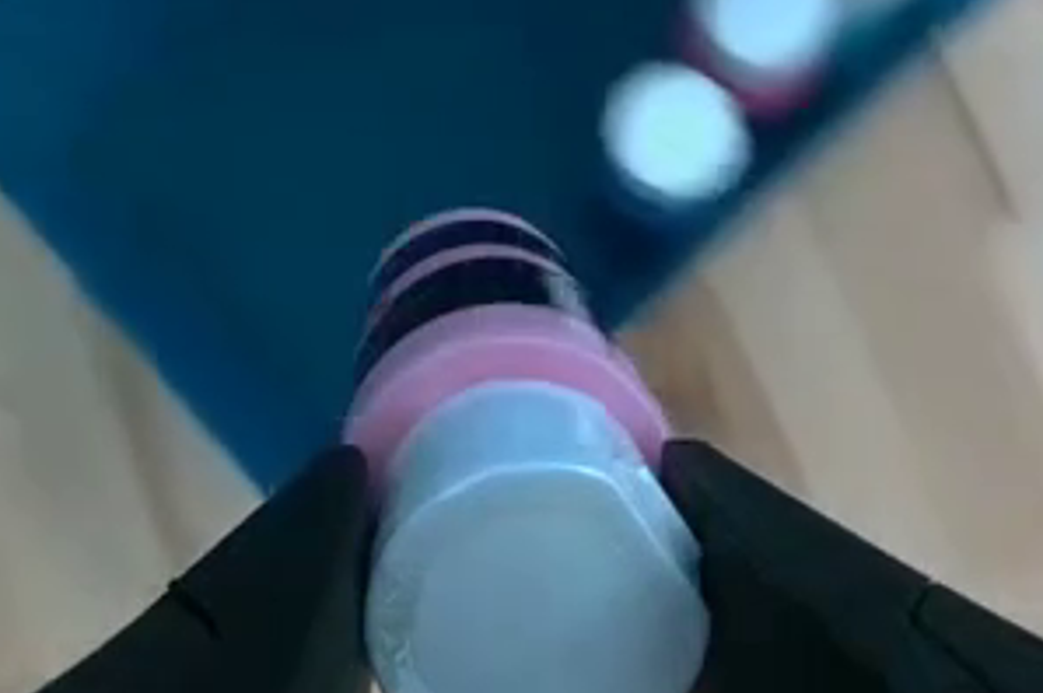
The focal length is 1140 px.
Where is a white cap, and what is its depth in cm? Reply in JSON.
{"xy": [533, 596], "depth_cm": 8.5}
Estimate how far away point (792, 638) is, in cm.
7.5
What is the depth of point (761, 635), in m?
0.080
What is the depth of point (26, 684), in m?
0.358
